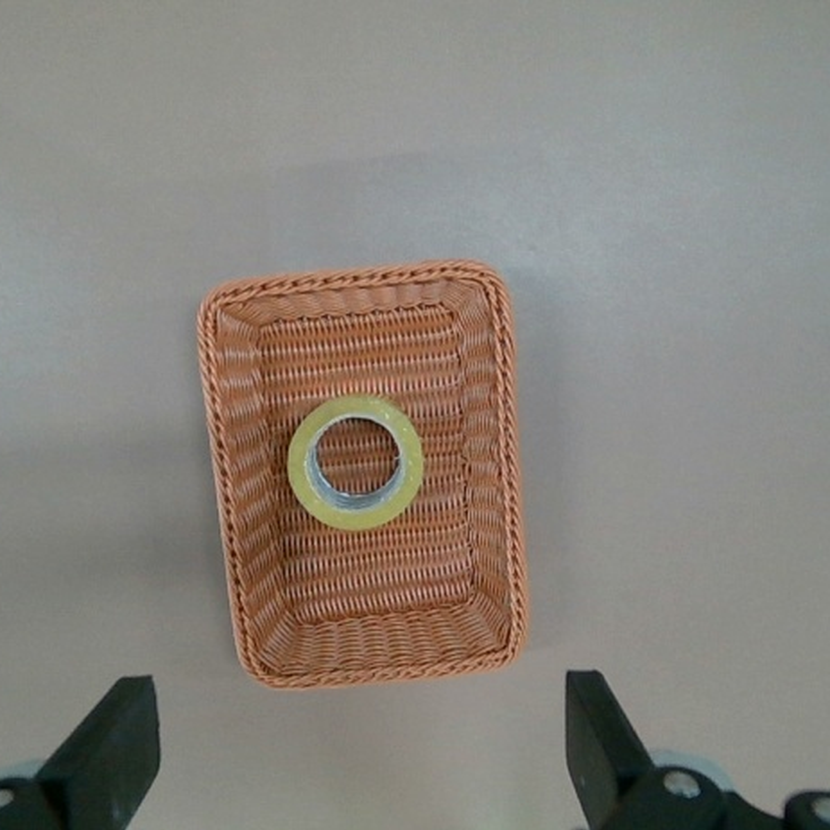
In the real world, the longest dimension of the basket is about 34 cm.
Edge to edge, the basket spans 24 cm.
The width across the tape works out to 11 cm.
